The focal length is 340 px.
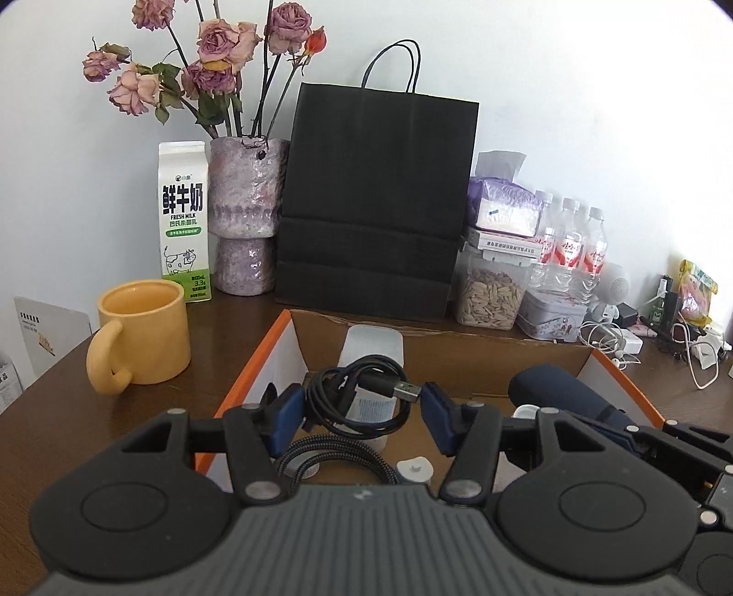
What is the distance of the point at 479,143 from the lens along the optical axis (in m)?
0.514

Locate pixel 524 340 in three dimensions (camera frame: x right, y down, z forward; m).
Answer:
(0.159, 0.035, 0.313)

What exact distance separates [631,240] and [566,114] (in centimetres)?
29.9

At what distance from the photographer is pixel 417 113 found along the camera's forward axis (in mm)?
412

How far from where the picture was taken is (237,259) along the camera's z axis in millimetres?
494

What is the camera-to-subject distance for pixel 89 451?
188mm

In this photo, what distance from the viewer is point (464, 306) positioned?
0.501 metres

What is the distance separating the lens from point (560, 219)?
526 mm

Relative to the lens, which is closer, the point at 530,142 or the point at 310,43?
the point at 310,43

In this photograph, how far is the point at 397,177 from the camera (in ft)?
1.452

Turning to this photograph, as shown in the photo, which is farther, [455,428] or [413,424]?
[413,424]

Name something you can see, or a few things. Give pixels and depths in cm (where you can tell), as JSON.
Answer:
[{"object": "box", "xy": [609, 367], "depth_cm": 27.8}, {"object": "coiled cable", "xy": [358, 399]}]

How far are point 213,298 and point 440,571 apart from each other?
0.517 m

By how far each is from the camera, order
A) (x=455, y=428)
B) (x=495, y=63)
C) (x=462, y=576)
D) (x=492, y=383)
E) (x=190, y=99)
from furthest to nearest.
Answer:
(x=495, y=63) > (x=190, y=99) > (x=492, y=383) > (x=455, y=428) > (x=462, y=576)

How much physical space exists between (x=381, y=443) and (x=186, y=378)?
20.3 cm

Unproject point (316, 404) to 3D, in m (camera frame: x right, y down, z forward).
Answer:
(-0.021, 0.043, 0.144)

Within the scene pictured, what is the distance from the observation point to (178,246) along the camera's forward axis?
1.391ft

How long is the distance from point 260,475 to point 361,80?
22.95 inches
